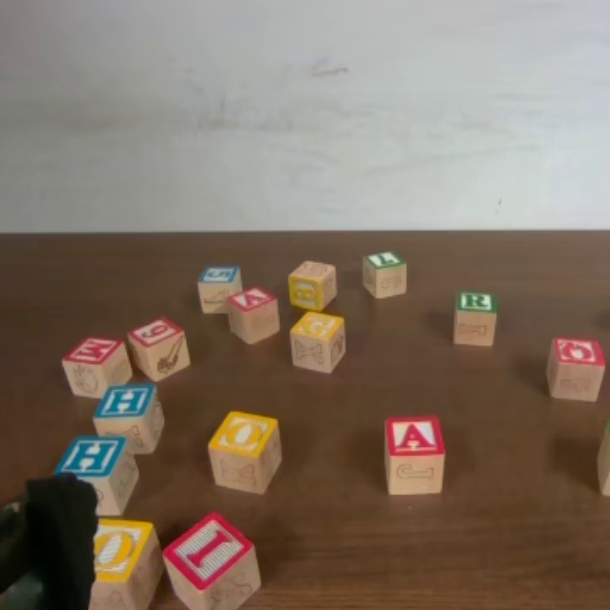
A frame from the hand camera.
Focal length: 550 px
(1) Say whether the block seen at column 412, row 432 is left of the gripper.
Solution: No.
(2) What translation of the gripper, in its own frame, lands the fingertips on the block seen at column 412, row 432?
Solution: 0.025 meters right, 0.125 meters down, 0.173 meters forward.
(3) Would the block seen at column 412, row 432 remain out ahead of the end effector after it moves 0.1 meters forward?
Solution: Yes.
